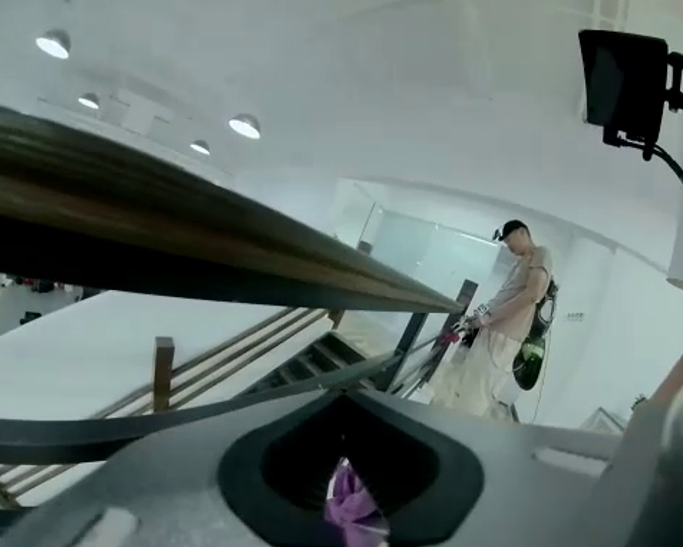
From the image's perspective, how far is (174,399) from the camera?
1388mm

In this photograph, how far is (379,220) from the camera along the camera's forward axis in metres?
4.590

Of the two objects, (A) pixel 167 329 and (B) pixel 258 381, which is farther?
(B) pixel 258 381

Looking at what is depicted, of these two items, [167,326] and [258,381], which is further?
[258,381]

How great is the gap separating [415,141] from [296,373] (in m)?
3.020

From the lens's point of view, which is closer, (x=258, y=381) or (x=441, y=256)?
(x=258, y=381)

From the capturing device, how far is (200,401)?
157.7 centimetres

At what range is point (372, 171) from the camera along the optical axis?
261.0 centimetres

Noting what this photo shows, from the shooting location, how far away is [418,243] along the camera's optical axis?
405.3 centimetres

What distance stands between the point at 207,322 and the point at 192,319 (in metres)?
0.123

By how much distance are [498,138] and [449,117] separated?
619 mm

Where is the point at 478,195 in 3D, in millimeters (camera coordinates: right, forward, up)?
(1320, 1841, 758)

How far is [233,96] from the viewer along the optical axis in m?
3.300

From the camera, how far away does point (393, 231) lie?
4382 mm

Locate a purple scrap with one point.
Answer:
[349,494]

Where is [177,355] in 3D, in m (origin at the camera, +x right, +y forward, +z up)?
(-1.308, 1.401, -0.642)

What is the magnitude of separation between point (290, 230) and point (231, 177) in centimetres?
703.5

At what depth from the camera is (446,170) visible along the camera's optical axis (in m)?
2.036
